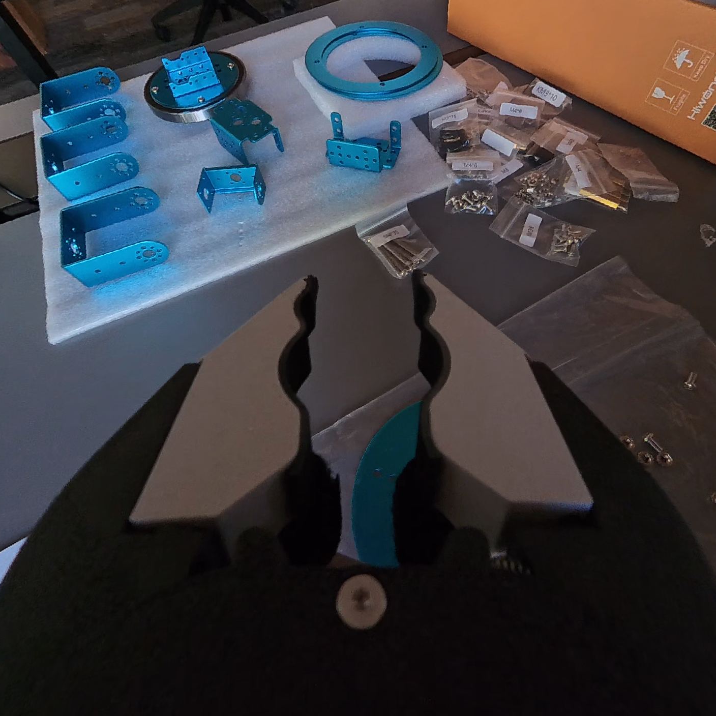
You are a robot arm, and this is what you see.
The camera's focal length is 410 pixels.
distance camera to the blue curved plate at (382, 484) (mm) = 227
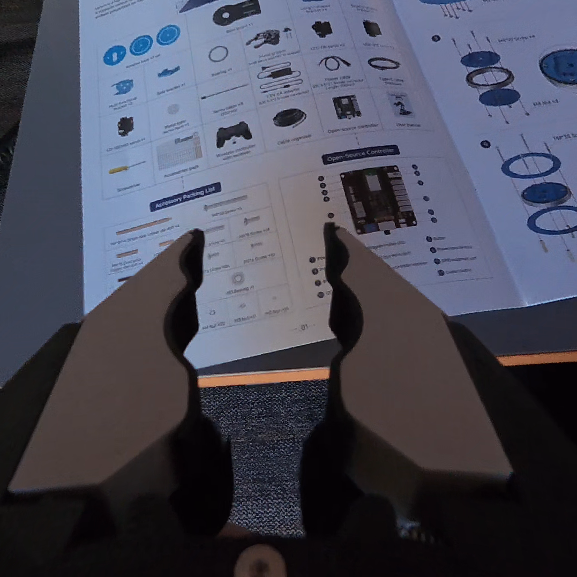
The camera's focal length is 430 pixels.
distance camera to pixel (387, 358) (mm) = 86
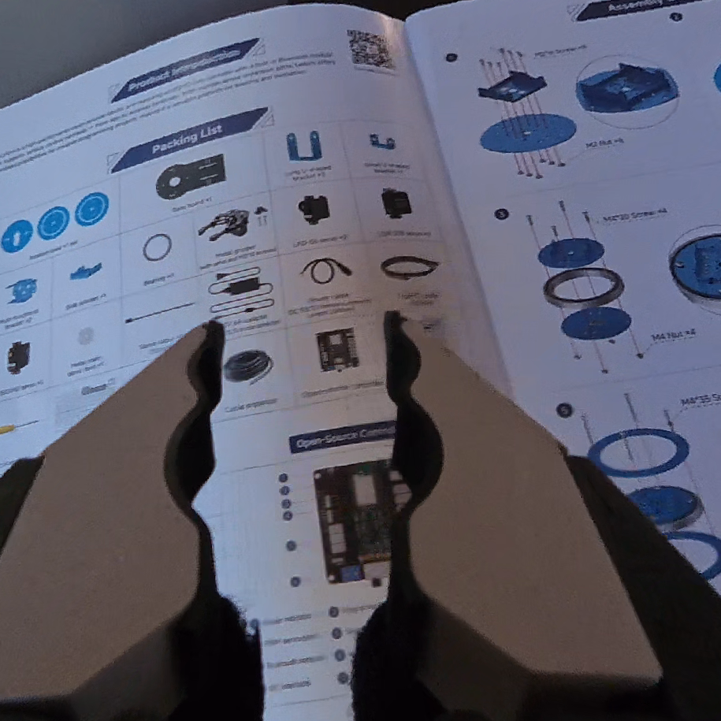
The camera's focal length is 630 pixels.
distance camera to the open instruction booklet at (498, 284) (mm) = 237
